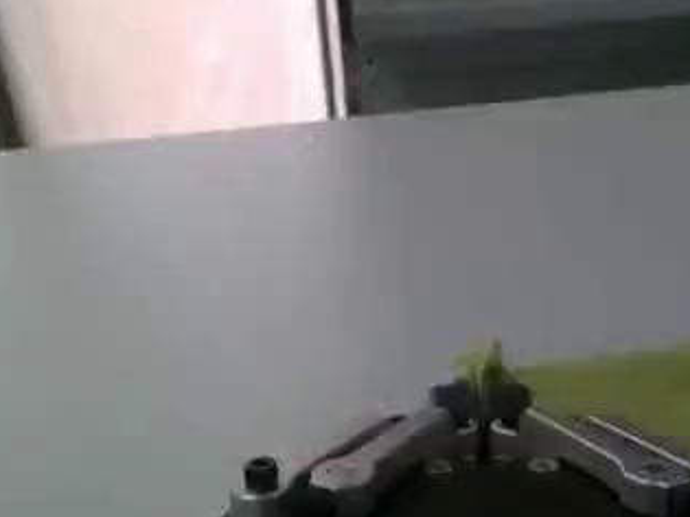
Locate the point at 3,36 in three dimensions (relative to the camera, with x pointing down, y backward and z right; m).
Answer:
(-0.453, -1.527, -0.686)

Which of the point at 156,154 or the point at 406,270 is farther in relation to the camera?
the point at 156,154

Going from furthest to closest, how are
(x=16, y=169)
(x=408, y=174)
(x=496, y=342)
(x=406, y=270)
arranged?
(x=16, y=169), (x=408, y=174), (x=406, y=270), (x=496, y=342)

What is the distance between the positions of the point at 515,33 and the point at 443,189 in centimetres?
106.5

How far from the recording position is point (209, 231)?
355 millimetres

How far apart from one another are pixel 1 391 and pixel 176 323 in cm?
6.2

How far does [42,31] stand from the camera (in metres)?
1.524

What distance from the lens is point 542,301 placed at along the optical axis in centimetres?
28.1

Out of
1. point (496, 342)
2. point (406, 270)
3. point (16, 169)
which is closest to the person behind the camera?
point (496, 342)

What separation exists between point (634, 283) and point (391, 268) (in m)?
0.102

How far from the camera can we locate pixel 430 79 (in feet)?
4.468

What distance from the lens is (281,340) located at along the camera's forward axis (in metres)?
0.277

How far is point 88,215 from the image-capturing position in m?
0.379

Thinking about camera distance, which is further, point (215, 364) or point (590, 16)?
point (590, 16)

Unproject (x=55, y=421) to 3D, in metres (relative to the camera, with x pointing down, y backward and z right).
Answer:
(0.053, -0.254, -0.094)

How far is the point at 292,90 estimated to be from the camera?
159.1cm

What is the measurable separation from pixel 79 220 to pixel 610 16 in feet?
2.743

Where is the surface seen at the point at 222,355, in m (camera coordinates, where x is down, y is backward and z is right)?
(0.035, -0.274, -0.044)

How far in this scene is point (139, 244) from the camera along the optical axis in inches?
13.81

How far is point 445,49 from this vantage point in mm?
1332

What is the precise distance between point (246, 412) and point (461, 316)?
0.088 m

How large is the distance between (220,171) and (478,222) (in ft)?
0.502

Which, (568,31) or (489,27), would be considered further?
(568,31)
